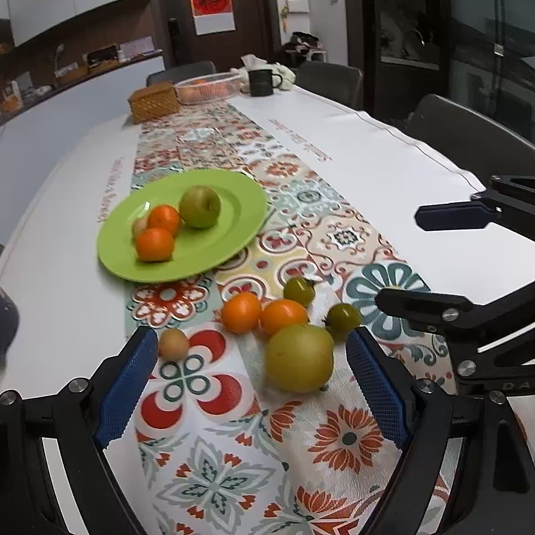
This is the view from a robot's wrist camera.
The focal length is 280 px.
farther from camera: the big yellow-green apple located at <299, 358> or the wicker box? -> the wicker box
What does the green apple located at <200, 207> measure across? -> 49 millimeters
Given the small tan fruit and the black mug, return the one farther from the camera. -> the black mug
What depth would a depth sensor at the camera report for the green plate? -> 274 millimeters
